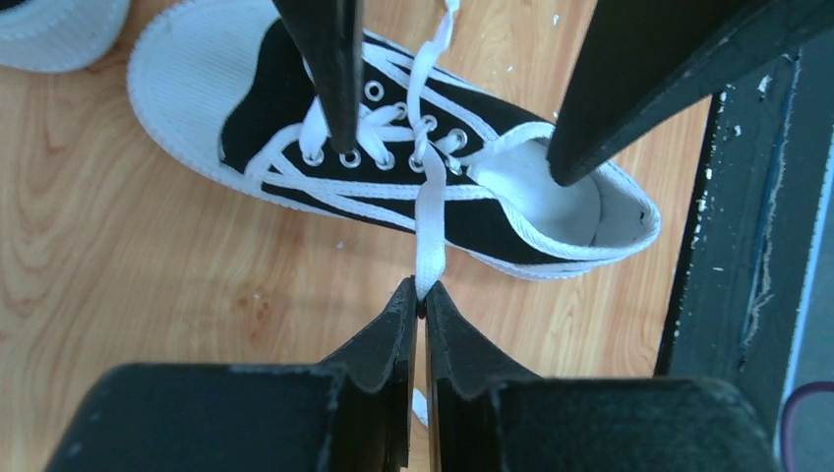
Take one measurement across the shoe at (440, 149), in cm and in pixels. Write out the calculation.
Real span ~ 23.1 cm
Edge pixels: (132, 56), (658, 215)
Apparent span = sqrt((658 - 132)**2 + (215 - 56)**2) = 550 px
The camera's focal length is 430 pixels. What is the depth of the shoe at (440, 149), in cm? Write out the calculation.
Distance = focal length * real span / apparent span = 430 * 23.1 / 550 = 18.1 cm
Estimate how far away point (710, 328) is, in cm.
31.7
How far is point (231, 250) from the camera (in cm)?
21.8
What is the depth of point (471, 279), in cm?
25.9
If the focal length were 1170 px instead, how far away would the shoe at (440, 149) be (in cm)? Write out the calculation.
Distance = focal length * real span / apparent span = 1170 * 23.1 / 550 = 49.1 cm
